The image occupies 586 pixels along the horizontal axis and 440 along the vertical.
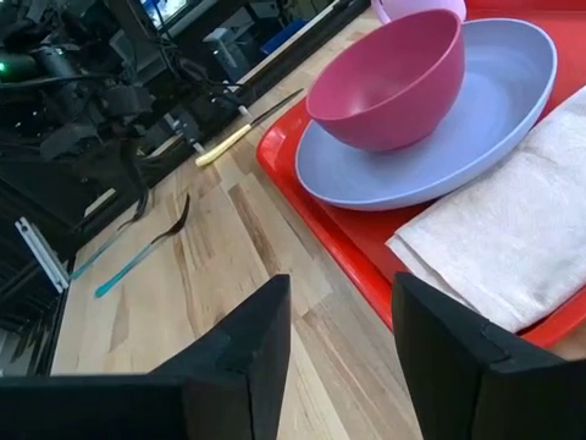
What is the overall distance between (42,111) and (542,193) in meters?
0.535

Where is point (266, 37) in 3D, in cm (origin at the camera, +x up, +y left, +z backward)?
(174.4, 24.9, -377.7)

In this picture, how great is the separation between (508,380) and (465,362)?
0.034 ft

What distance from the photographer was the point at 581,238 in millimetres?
231

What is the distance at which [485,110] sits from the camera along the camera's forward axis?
356 mm

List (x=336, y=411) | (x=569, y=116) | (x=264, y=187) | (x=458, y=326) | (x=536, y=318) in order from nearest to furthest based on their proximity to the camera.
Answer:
1. (x=458, y=326)
2. (x=536, y=318)
3. (x=336, y=411)
4. (x=569, y=116)
5. (x=264, y=187)

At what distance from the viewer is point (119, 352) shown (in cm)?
45.5

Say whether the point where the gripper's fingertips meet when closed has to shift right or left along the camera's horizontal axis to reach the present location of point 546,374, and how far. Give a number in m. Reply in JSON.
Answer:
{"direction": "right", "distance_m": 0.016}

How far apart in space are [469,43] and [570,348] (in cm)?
32.6

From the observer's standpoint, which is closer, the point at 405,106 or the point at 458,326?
the point at 458,326

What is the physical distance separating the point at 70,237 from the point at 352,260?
646 millimetres

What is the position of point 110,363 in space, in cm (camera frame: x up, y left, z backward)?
(-16.2, 20.6, -44.9)

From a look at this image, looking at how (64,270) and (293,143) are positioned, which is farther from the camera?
(64,270)

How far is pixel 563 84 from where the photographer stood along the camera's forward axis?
32.7cm

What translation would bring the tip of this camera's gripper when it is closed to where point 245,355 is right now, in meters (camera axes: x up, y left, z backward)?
(-0.002, 0.021, 0.046)

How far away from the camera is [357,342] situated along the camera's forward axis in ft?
0.932

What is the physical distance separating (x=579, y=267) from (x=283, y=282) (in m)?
0.204

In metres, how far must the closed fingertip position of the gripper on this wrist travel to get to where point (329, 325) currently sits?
0.211

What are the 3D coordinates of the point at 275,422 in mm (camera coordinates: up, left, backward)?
(-40, 4, -79)

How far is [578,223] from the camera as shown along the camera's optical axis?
24.0 cm

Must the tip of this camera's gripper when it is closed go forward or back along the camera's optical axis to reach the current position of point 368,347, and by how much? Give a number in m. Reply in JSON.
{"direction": "forward", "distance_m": 0.168}

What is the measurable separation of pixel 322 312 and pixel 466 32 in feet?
1.069

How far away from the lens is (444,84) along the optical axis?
310 millimetres

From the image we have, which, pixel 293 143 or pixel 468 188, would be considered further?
pixel 293 143

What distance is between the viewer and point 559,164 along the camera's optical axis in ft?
0.899

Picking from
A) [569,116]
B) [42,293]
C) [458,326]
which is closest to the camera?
[458,326]

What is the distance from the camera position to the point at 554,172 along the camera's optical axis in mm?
273
